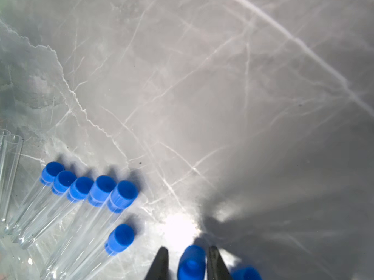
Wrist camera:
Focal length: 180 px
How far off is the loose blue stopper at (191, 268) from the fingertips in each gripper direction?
Roughly 0.004 m to the right, 0.002 m down and 0.004 m back.
